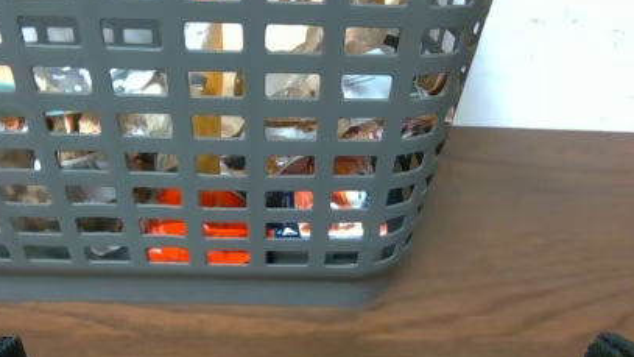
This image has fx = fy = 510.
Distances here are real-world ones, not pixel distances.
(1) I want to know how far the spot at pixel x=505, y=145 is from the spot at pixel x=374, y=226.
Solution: It comes to 347 mm.
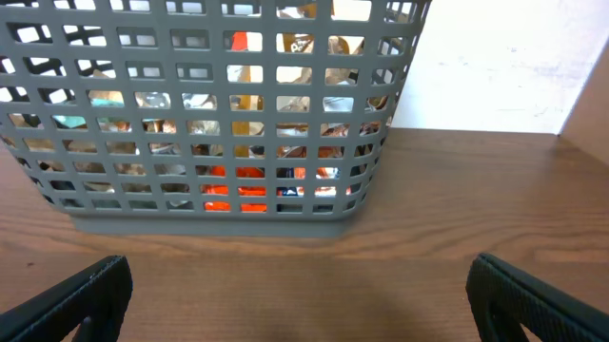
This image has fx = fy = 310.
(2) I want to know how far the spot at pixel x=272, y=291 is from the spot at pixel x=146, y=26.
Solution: It comes to 237 mm.
